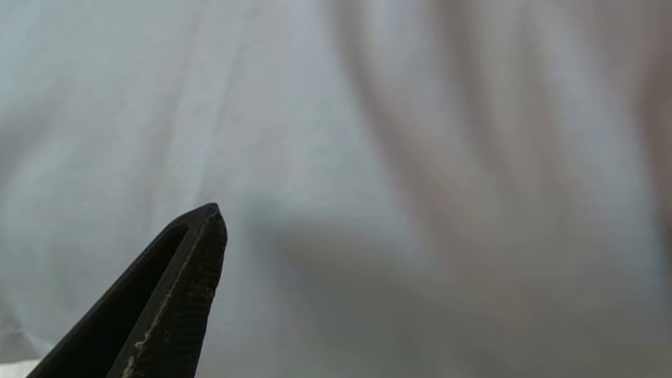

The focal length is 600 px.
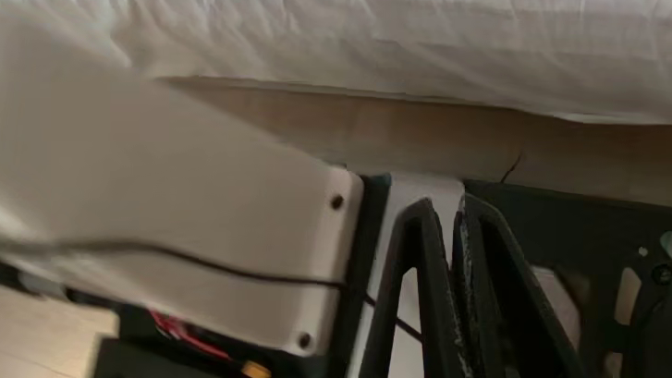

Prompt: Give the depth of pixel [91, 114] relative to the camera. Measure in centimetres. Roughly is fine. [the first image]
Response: Maybe 17 centimeters.

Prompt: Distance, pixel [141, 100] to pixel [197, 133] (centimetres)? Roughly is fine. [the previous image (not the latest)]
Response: Somewhere around 2 centimeters.

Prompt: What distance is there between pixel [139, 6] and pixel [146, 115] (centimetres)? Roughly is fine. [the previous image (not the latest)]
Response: About 3 centimeters.

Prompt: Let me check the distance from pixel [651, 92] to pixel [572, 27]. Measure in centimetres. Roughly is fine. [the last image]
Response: Roughly 11 centimeters.

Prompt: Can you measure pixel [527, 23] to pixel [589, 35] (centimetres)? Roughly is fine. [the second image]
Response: Around 6 centimeters, point to point.

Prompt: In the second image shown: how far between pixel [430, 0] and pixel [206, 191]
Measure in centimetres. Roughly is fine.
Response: Roughly 32 centimeters in a straight line.

